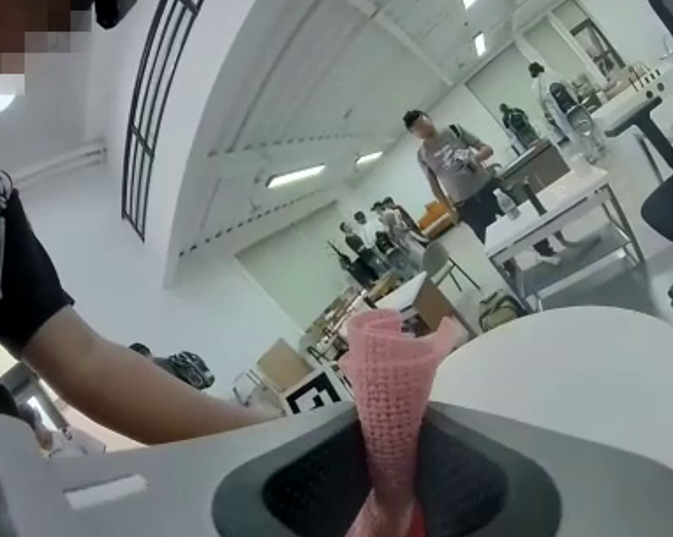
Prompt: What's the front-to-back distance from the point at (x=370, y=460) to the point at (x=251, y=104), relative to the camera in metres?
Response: 2.24

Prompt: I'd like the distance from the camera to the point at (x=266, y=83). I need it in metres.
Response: 2.21

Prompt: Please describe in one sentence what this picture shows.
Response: A tilted wrist-level view shows dark gripper fingers holding a pink mesh material above a white surface, with several people, tables and chairs in a bright white room behind it.

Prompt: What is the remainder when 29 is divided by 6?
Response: The remainder is 5.

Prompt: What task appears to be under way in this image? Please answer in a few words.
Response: Gripping a piece of pink mesh fabric

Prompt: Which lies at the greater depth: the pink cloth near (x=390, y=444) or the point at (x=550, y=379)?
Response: point at (x=550, y=379)

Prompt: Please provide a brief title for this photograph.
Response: Gripper Holding Pink Mesh in a Busy Workroom

